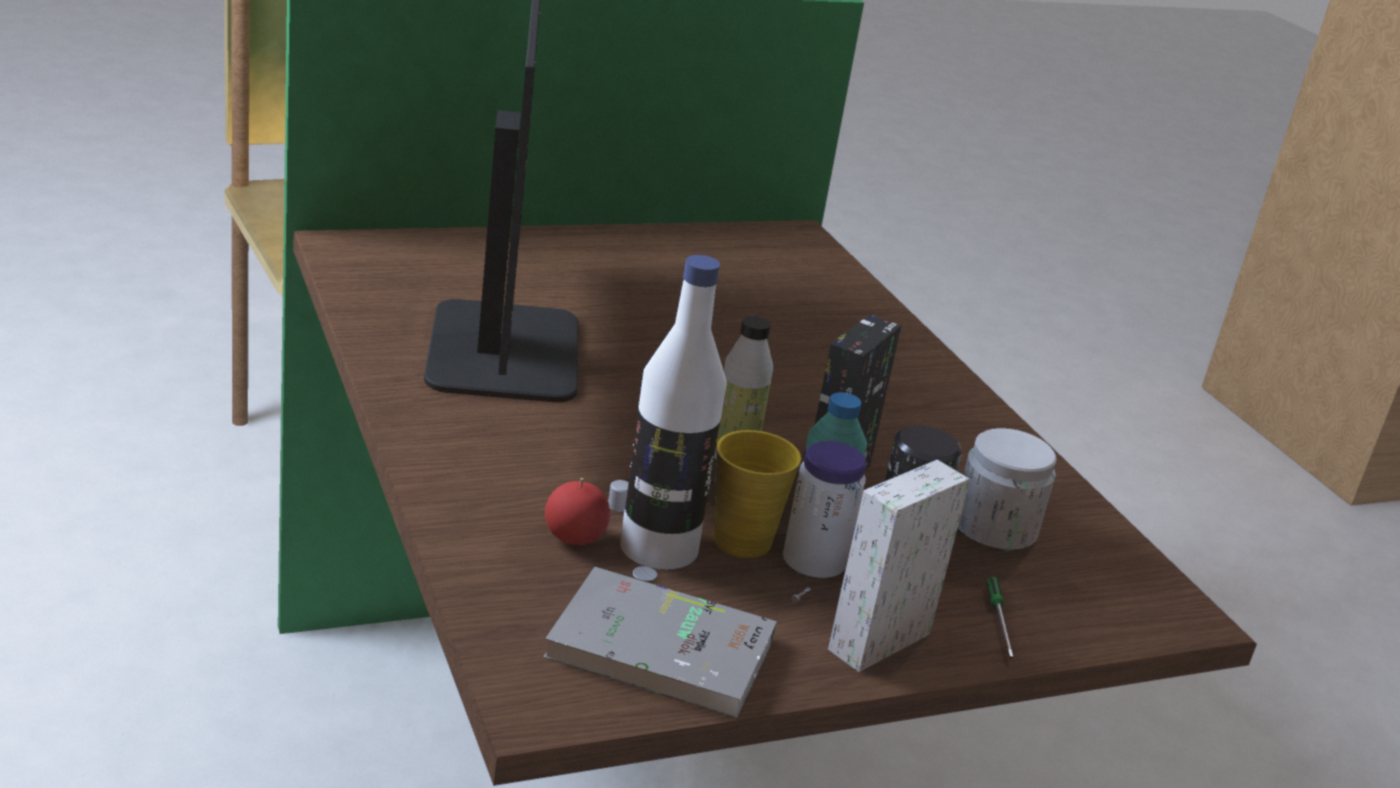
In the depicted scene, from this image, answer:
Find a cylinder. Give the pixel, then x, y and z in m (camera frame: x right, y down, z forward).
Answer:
[618,495], at (-0.080, 0.100, 1.552)

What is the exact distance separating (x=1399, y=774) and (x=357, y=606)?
1610 millimetres

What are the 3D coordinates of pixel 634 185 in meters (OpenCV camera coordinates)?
(-0.091, -0.289, 2.183)

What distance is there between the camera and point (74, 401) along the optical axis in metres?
2.825

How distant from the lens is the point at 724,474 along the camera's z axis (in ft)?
4.870

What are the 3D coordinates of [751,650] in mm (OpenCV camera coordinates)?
(45, 222, 1363)

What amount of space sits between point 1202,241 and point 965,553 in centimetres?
305.3

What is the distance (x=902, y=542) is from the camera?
52.75 inches

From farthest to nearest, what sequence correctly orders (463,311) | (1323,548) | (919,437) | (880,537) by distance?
(1323,548), (463,311), (919,437), (880,537)

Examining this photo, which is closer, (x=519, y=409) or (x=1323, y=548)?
(x=519, y=409)

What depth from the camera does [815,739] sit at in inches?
90.56

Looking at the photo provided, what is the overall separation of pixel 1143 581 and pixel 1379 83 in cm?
183.8

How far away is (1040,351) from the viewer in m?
3.583

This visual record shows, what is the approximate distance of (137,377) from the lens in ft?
9.606

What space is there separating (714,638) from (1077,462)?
6.322ft

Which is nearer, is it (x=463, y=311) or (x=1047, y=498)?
(x=1047, y=498)

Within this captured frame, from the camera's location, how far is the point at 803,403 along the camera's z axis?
1816 millimetres

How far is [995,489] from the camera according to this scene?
1564 millimetres

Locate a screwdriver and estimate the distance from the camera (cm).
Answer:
(998,604), 149.8 cm
